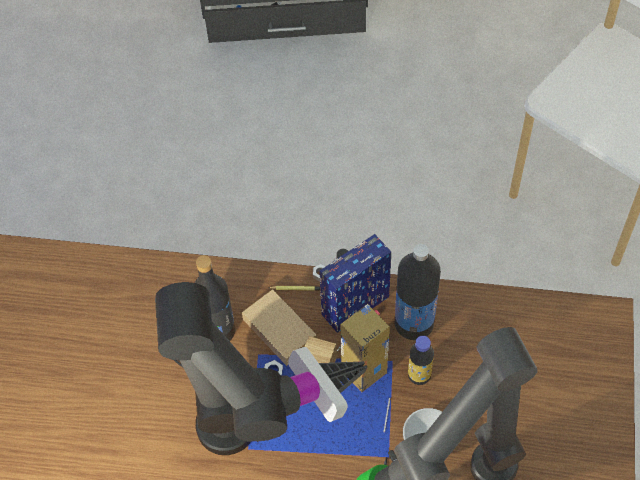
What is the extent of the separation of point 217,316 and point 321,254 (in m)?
1.136

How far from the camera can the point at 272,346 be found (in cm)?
253.0

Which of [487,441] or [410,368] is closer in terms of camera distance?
[487,441]

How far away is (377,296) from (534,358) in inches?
14.44

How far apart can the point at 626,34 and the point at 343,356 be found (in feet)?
4.976

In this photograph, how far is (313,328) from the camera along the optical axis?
258.1 cm

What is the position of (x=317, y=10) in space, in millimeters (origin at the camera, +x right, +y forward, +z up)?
(-8, 3894, 769)

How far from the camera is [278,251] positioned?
3.568 meters

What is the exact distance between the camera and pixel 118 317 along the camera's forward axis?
2.607 meters

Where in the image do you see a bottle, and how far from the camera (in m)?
(420, 361), 2.408 m

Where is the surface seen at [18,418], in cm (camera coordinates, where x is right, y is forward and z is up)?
(-64.4, 248.5, -38.2)

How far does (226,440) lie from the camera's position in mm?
2410

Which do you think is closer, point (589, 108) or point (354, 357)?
point (354, 357)

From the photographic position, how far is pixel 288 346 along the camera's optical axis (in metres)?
2.518

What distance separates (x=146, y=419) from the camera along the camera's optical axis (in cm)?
247.7

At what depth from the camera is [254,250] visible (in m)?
3.572

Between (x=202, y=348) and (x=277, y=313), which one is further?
(x=277, y=313)

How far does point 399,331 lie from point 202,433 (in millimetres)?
486
